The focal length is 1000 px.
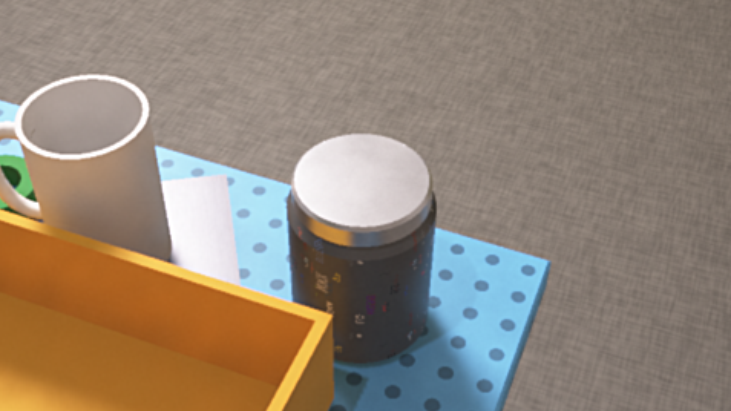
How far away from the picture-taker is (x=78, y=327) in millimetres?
601

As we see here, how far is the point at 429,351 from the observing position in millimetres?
595

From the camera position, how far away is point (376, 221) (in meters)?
0.51

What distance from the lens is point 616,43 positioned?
1842 mm

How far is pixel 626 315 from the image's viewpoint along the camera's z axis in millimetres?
1386

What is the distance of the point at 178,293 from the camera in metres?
0.55

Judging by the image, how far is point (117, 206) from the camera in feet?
1.89

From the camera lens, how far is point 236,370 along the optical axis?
0.58 meters

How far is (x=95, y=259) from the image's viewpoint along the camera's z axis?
1.820ft
